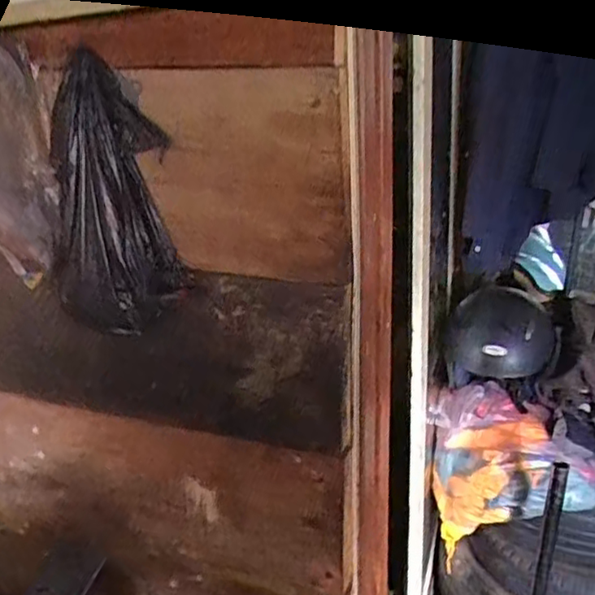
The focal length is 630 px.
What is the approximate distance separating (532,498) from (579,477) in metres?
0.11

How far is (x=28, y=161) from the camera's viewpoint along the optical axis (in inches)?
23.15

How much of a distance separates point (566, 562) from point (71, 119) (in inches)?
51.71

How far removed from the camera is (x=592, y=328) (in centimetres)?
136.9

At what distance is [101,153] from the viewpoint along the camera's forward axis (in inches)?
22.86

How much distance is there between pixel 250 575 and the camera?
0.72 meters

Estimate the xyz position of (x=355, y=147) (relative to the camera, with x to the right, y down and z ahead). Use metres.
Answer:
(0.053, -0.137, 0.571)

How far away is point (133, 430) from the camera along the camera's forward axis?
0.71 m

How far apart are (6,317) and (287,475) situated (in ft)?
1.21

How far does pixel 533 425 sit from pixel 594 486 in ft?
0.54

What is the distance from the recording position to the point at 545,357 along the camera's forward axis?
130.6 cm

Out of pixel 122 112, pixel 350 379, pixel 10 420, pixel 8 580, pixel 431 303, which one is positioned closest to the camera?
pixel 122 112

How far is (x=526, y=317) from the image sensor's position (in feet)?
4.62

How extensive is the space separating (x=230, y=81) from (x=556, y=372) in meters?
1.10

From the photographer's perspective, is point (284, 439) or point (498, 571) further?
point (498, 571)

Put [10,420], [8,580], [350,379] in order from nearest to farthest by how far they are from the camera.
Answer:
[350,379] → [10,420] → [8,580]

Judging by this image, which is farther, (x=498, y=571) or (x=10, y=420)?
(x=498, y=571)

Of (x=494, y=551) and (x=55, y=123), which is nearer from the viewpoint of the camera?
(x=55, y=123)

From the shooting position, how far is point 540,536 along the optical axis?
1.35 meters

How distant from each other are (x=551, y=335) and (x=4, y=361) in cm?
110.1

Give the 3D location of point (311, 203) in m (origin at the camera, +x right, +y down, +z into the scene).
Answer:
(0.012, -0.079, 0.528)

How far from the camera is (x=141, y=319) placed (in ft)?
2.02

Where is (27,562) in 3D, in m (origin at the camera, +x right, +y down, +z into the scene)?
(-0.372, 0.364, 0.860)
